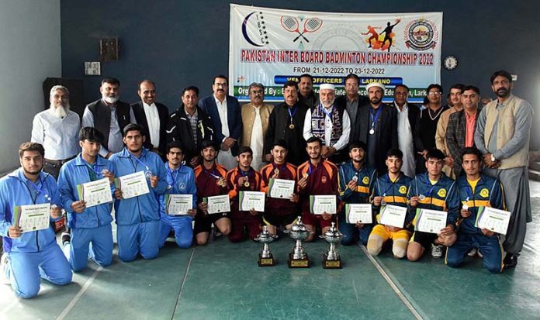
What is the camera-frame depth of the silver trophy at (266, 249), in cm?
405.9
